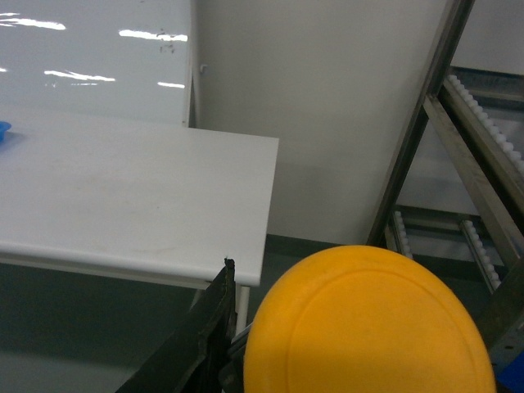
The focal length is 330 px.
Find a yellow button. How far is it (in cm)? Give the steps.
Position in the image: (357, 319)
Opposite edges: (255, 319), (471, 319)
Size in the image = 471 - 255 = 216 px
Physical size ≈ 4.5 cm
Depth = focal length · physical size / size in the image = 330 · 4.5 / 216 = 6.9 cm
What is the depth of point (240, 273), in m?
0.464
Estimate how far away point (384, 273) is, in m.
0.067
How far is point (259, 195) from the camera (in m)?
0.645
